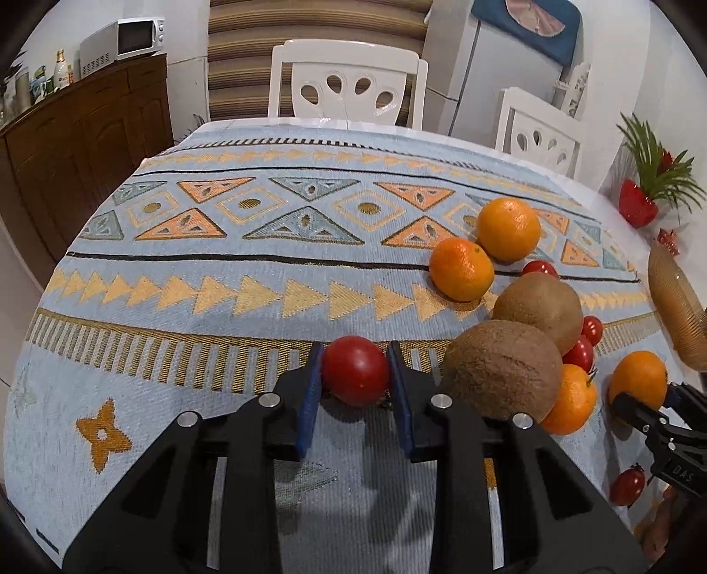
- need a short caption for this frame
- Gripper with a tomato above a fruit-covered dining table
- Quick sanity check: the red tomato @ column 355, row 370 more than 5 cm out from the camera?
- Yes
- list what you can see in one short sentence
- A black gripper, red tomatoes, small orange citrus fruits, brown kiwi-like fruits, a patterned tablecloth, white chairs, a potted plant, a wooden cabinet and a microwave.
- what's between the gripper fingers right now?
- a small red tomato
